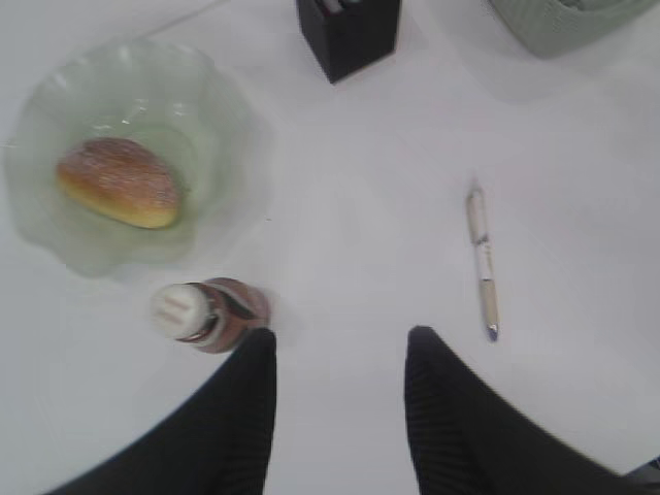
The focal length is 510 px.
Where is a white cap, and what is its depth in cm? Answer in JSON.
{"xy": [179, 306], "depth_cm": 29.7}
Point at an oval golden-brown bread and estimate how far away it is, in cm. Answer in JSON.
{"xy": [113, 175], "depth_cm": 42.7}
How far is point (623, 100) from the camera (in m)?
0.48
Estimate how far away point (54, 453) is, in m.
0.45
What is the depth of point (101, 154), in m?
0.43
